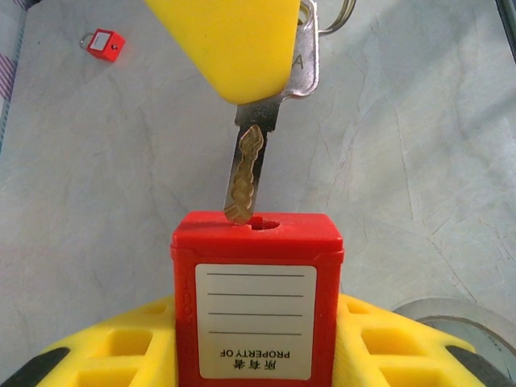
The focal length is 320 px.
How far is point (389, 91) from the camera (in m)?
0.286
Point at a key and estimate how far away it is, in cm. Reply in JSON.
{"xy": [256, 117], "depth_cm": 7.1}
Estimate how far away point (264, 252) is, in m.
0.067
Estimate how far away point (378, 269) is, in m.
0.255
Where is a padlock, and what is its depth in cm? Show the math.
Position in the image: (106, 43)
Edge pixels: (95, 55), (108, 30)
Apparent span = √((108 - 95)² + (55 - 30)²) = 28 px
True span ≈ 4.1 cm
Distance from the camera = focal length · true span / apparent span = 320 · 4.1 / 28 = 46.9 cm
